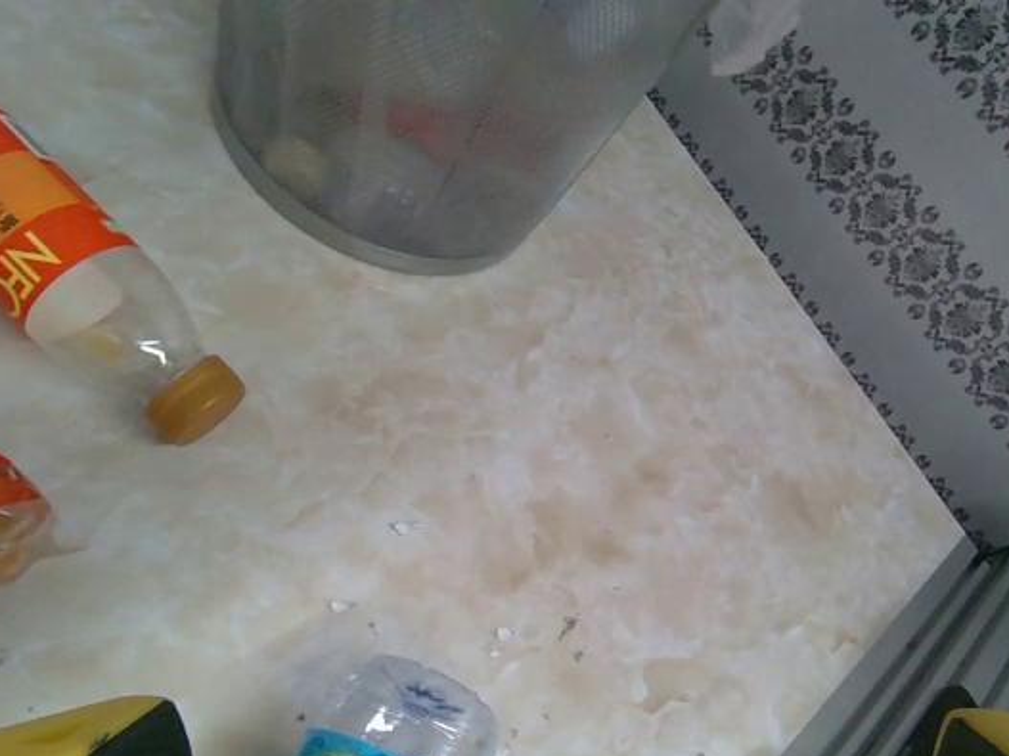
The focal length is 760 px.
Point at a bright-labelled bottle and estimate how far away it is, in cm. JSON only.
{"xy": [37, 244], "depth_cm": 28.8}
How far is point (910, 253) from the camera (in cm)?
64.9
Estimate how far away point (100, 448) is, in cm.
32.1
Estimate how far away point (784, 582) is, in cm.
49.0
